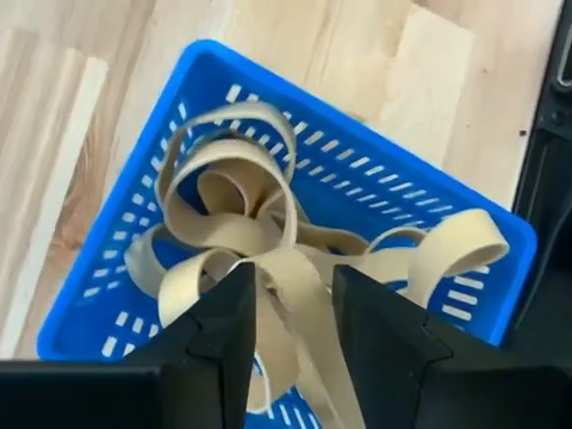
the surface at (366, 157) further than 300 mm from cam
No.

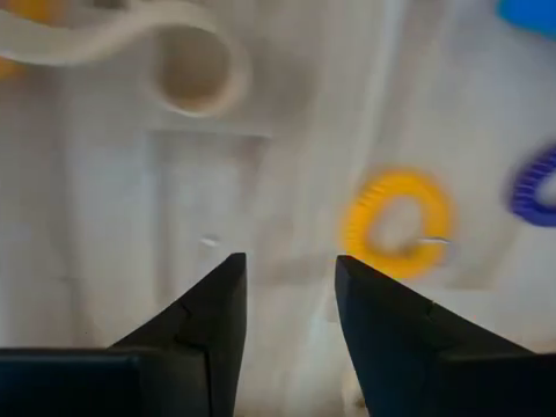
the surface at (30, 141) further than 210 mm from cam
No.

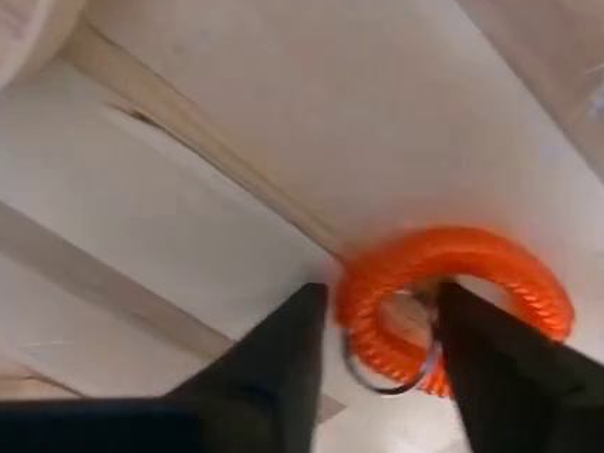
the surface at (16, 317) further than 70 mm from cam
Yes.

